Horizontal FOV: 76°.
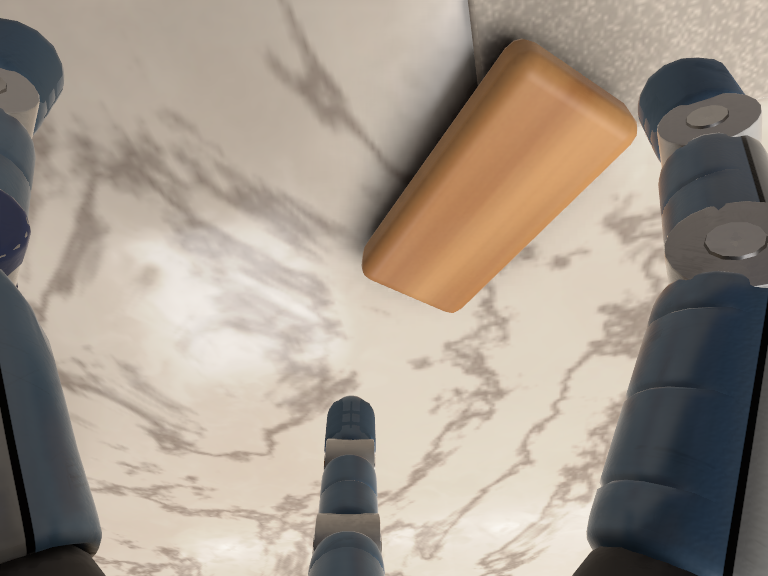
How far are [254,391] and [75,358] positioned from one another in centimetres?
11.8

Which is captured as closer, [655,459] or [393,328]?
[655,459]

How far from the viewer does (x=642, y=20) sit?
0.189 meters

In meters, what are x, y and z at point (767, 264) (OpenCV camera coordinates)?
(0.050, -0.003, 0.064)

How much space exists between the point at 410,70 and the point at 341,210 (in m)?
0.076

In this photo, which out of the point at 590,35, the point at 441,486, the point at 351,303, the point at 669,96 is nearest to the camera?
the point at 669,96

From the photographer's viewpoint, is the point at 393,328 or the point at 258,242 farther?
the point at 393,328

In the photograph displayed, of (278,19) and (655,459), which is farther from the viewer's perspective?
(278,19)

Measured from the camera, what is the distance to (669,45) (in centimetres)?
19.5

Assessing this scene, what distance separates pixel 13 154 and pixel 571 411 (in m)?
0.367

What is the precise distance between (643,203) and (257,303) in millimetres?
220

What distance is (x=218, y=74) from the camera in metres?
0.210

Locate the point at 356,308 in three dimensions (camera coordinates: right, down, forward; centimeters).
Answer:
(-1.7, 1.2, 29.8)

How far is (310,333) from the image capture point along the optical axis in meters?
0.311

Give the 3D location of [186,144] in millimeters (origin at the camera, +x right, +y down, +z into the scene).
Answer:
(-93, -67, 230)

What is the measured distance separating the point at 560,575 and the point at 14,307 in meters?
0.659

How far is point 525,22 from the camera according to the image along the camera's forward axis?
19.0cm

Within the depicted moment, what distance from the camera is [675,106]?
97 millimetres

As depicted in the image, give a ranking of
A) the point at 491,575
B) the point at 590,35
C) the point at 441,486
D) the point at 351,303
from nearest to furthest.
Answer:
the point at 590,35 < the point at 351,303 < the point at 441,486 < the point at 491,575

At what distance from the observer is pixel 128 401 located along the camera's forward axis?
35.6 centimetres

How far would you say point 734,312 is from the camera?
0.061 m

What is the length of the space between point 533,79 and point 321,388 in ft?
0.807

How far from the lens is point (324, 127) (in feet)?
0.737
